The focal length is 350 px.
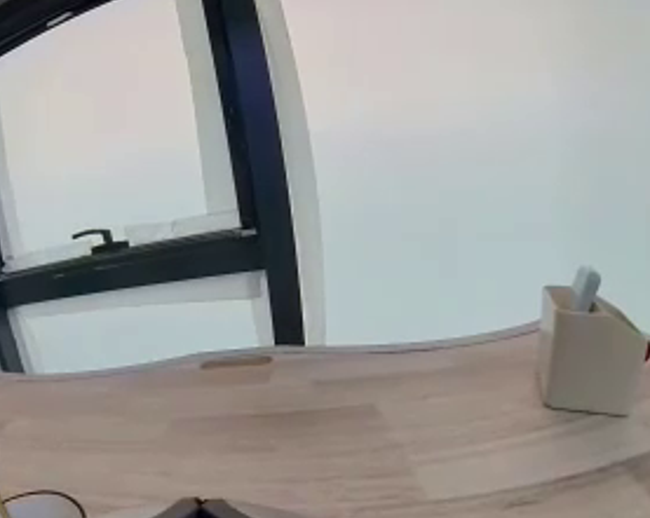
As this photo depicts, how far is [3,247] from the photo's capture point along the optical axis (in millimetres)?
768

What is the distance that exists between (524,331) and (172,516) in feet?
2.02

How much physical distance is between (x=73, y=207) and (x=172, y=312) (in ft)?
1.35

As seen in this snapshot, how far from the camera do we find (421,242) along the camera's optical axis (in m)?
0.92

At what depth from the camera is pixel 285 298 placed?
80.0 centimetres

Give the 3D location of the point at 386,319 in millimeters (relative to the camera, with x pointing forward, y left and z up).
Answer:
(929, -159, -153)

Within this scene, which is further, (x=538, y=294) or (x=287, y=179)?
(x=538, y=294)

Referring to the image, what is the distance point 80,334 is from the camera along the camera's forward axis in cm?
83.2

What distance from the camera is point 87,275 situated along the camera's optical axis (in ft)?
2.58

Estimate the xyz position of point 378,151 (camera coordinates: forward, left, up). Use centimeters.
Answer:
(88.4, -13.4, 25.8)

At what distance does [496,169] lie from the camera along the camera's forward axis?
916mm

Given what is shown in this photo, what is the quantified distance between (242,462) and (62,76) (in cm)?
106.0

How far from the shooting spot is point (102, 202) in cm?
82.1

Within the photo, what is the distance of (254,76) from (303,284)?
0.48m

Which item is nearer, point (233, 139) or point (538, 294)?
point (233, 139)

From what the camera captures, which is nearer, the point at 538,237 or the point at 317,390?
the point at 317,390

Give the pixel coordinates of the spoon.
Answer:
(1, 507)

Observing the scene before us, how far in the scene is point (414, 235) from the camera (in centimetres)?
91.3
